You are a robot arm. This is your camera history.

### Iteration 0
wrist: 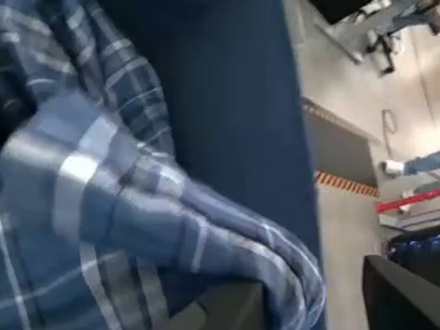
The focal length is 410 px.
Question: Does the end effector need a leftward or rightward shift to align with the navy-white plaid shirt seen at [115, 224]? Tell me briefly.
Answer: Left, I think.


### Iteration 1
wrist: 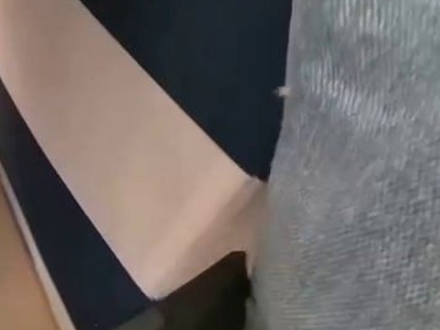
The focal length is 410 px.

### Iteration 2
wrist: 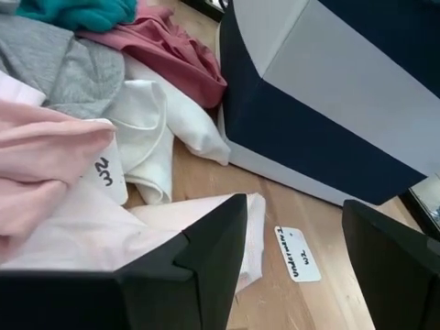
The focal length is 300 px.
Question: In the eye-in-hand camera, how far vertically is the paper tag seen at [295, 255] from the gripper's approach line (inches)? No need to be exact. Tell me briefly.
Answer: Looks like 4 inches down.

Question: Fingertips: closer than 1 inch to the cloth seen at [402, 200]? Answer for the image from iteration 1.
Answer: No

